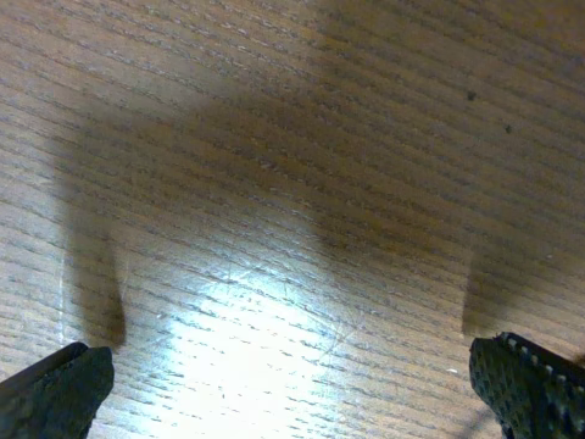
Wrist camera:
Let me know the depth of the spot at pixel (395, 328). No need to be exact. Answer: Around 4 in
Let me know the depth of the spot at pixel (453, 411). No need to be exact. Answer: Around 4 in
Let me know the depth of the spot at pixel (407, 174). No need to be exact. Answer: Around 4 in
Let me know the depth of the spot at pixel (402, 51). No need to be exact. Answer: Around 3 in
